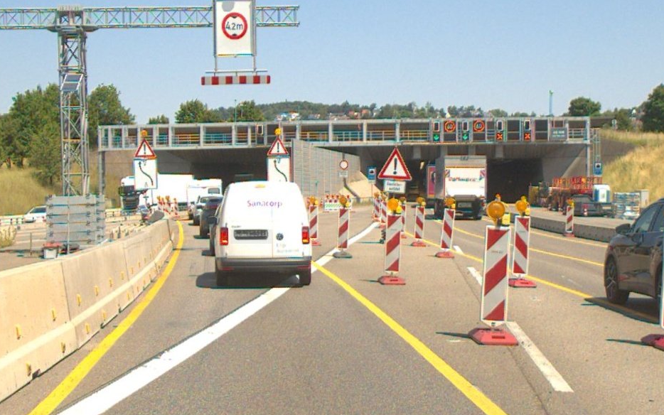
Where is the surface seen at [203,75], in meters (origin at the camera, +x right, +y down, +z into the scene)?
(-3.68, -3.60, 32.85)

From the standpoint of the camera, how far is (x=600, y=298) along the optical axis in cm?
1881

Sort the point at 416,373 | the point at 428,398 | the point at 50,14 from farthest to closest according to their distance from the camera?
the point at 50,14 → the point at 416,373 → the point at 428,398

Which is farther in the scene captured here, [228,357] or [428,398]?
[228,357]

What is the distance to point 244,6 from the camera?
33279mm

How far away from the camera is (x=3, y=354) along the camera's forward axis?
900 centimetres

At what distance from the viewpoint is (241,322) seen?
14492 millimetres

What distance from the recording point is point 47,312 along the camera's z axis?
10809 mm

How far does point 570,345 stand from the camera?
12.8 meters

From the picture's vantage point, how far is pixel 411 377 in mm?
10172

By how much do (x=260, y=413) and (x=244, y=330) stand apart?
17.1ft

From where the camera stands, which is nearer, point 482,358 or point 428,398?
point 428,398

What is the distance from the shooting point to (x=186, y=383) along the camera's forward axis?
9.72m

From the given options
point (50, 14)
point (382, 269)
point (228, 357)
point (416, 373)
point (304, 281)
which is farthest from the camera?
point (50, 14)

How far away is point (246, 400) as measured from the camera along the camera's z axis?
8.95 meters

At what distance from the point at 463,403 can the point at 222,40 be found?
2545 centimetres

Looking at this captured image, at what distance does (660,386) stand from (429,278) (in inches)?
505

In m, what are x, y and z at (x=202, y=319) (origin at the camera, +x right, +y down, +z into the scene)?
(-1.69, 1.40, 15.02)

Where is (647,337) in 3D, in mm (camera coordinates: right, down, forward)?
(3631, 1426, 13312)

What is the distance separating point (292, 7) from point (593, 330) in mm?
21030

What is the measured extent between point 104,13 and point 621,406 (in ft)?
87.9

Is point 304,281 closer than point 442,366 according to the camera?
No

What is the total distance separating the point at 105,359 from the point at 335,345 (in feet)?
8.14
